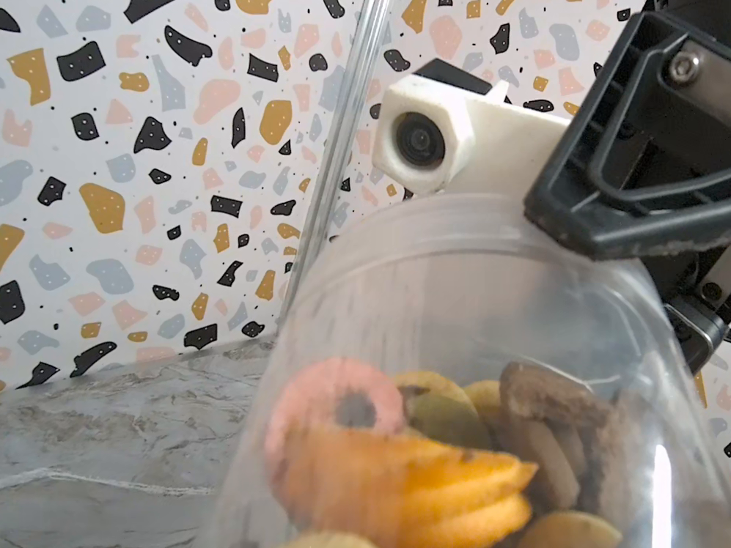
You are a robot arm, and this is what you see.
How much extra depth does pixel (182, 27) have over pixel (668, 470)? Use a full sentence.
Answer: From the viewpoint, pixel (182, 27) is farther than pixel (668, 470) by approximately 22.3 inches.
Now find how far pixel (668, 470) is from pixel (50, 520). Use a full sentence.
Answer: Pixel (50, 520) and pixel (668, 470) sit about 20.4 inches from each other.
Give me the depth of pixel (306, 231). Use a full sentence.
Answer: In this image, the depth of pixel (306, 231) is roughly 35.4 inches.
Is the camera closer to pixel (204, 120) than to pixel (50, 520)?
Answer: No.
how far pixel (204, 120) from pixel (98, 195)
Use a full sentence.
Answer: The distance separating pixel (204, 120) and pixel (98, 195) is roughly 5.8 inches.
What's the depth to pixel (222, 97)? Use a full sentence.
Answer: The camera is separated from pixel (222, 97) by 27.2 inches.
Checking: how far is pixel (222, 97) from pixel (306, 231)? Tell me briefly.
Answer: Straight-line distance, pixel (222, 97) to pixel (306, 231): 10.4 inches.
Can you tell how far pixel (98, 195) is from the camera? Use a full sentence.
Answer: The range from the camera to pixel (98, 195) is 24.6 inches.
